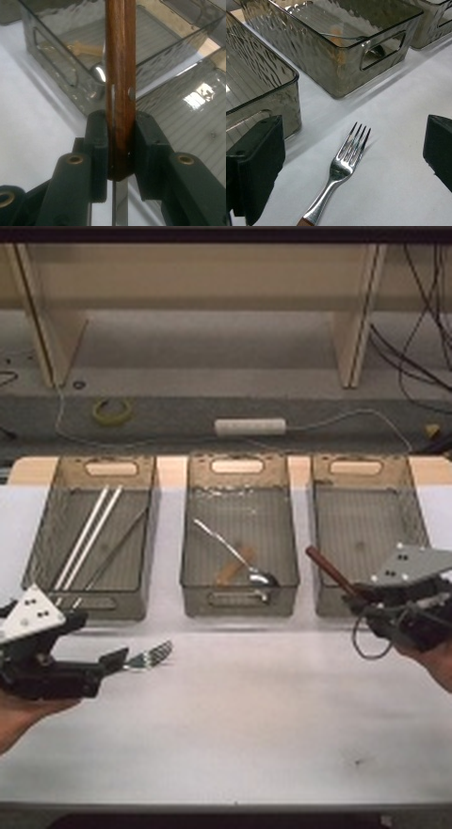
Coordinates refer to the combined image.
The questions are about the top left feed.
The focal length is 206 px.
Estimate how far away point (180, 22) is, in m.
0.369
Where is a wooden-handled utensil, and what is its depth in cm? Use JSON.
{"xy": [120, 71], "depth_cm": 8.5}
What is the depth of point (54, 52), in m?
0.229
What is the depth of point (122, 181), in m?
0.090
